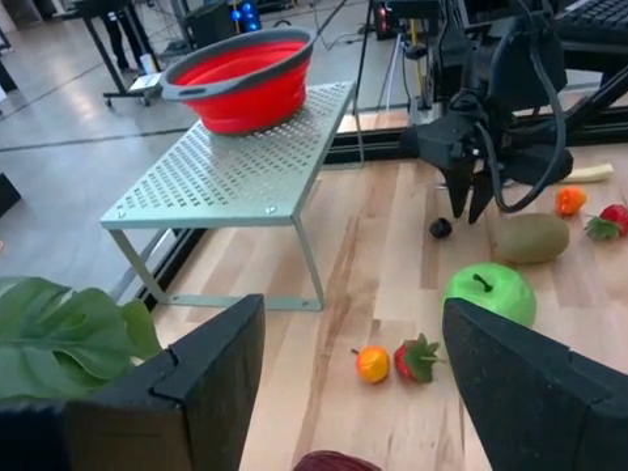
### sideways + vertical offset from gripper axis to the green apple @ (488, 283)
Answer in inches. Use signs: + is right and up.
(5.3, -4.0)

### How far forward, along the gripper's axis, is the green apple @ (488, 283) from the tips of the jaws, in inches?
8.9

